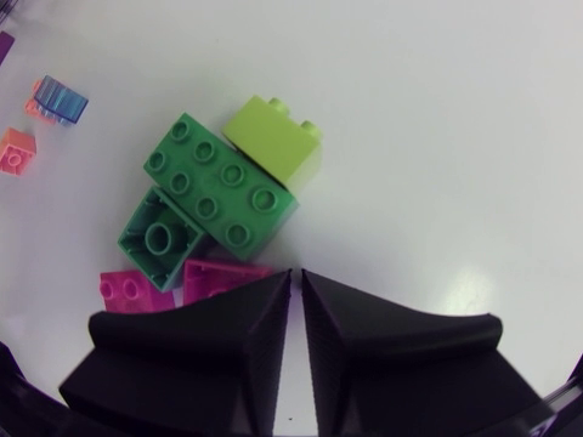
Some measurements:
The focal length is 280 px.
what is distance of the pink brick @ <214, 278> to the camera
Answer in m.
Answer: 0.103
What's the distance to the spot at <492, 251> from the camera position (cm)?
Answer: 10.7
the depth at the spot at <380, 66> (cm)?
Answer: 11.9
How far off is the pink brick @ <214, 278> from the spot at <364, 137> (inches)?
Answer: 3.5
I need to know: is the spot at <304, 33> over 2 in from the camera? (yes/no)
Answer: yes
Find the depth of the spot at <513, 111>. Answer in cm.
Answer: 10.9
